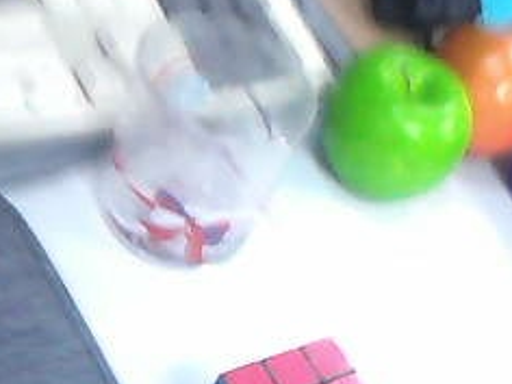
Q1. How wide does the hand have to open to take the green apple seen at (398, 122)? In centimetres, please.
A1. About 7.6 centimetres

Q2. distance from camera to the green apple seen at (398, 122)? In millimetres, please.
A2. About 498 millimetres

